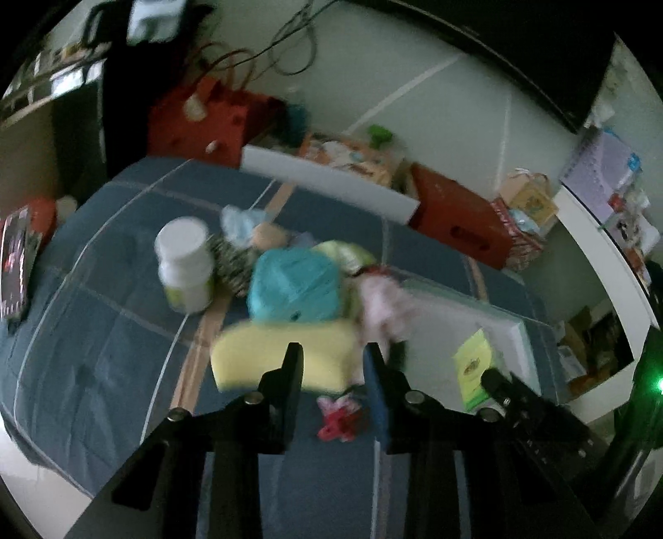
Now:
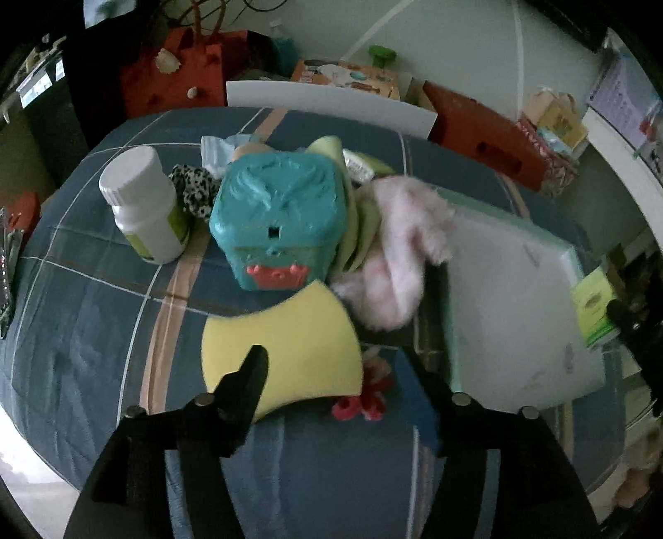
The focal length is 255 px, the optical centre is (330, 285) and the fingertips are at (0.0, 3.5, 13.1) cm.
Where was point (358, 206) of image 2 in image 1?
[347, 296]
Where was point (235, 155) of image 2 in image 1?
[255, 234]
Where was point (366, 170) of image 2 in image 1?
[355, 263]
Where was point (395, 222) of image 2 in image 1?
[372, 314]
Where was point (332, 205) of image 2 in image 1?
[333, 302]
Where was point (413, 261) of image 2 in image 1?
[381, 340]
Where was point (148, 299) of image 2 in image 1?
[177, 341]
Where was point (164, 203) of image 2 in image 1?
[204, 272]
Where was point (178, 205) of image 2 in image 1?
[213, 273]
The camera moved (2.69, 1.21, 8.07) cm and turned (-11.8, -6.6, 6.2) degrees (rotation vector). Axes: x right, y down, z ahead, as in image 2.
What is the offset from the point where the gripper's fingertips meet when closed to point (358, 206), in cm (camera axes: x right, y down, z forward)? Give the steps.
Same point in image 1: (347, 296)
Lens distortion: too large to triangulate
Estimated depth ~ 19.0 cm
Right of the camera ~ 2.2 cm
Down from the camera ~ -6.1 cm
From the fingertips = (right, down, depth) - fingertips = (2.2, -6.1, 19.0) - (0.0, 3.5, 13.1) = (2.2, -9.6, 5.9) cm
Between the fingers? no
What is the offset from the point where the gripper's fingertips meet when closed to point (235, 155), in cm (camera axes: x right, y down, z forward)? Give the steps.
Same point in image 1: (255, 234)
Lens distortion: too large to triangulate
Estimated depth ~ 22.9 cm
Right of the camera ~ -9.9 cm
Down from the camera ~ -13.6 cm
From the fingertips = (right, down, depth) - fingertips = (-9.9, -13.6, 22.9) - (0.0, 3.5, 13.1) = (-9.9, -17.1, 9.8) cm
Between the fingers? no
